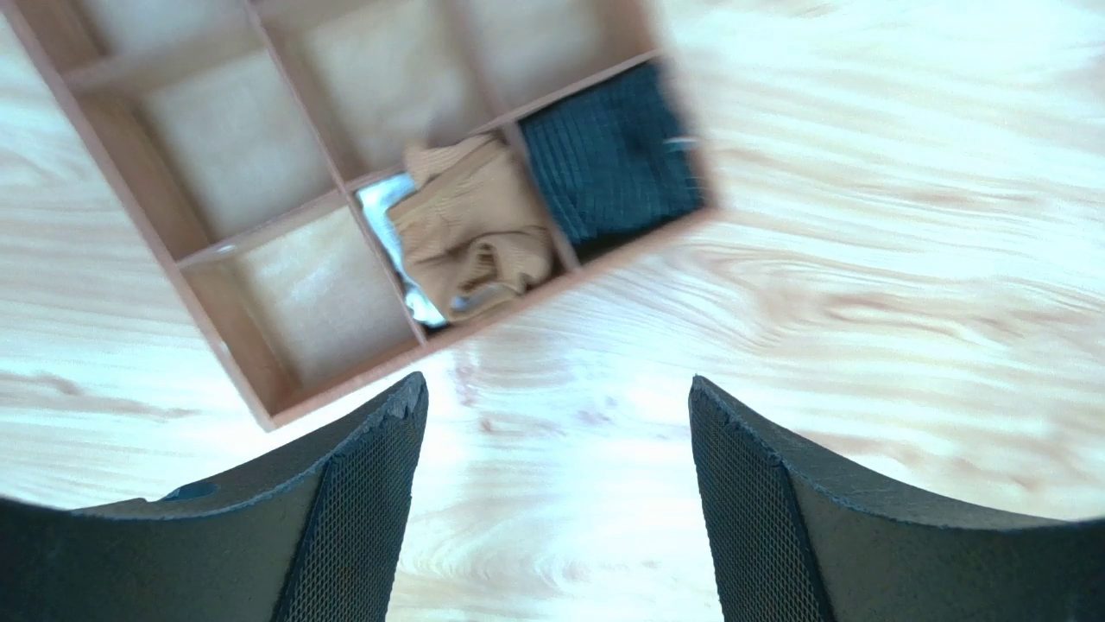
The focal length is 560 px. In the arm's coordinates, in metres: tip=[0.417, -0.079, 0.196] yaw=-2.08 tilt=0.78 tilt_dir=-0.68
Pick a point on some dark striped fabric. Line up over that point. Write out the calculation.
Dark striped fabric: pixel (604, 136)
Spot straight below the gripper: (511, 322)
Error right in the picture ≈ 0.044 m
Error up in the picture ≈ 0.093 m
Picture right, in the arm's axes = (cos(yaw), sin(yaw)) = (cos(-2.08), sin(-2.08)) = (-0.487, -0.873)
Picture up, in the arm's axes = (-sin(yaw), cos(yaw)) = (0.873, -0.487)
Move = error right · picture right + error up · picture up = 0.044 · (-0.487, -0.873) + 0.093 · (0.873, -0.487) = (0.060, -0.084) m
Target = tip + move = (0.417, -0.079) + (0.060, -0.084) = (0.477, -0.163) m
Length of the move = √(0.060² + (-0.084)²) = 0.103 m
Already lined up (within 0.02 m)? 0.103 ≥ 0.02, so no
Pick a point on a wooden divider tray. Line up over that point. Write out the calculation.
Wooden divider tray: pixel (247, 104)
Spot straight below the gripper: (511, 322)
Error right in the picture ≈ -0.134 m
Error up in the picture ≈ 0.109 m
Picture right, in the arm's axes = (cos(yaw), sin(yaw)) = (cos(-2.08), sin(-2.08)) = (-0.487, -0.873)
Picture up, in the arm's axes = (-sin(yaw), cos(yaw)) = (0.873, -0.487)
Move = error right · picture right + error up · picture up = -0.134 · (-0.487, -0.873) + 0.109 · (0.873, -0.487) = (0.160, 0.064) m
Target = tip + move = (0.417, -0.079) + (0.160, 0.064) = (0.577, -0.015) m
Length of the move = √(0.160² + 0.064²) = 0.172 m
Already lined up (within 0.02 m)? 0.172 ≥ 0.02, so no
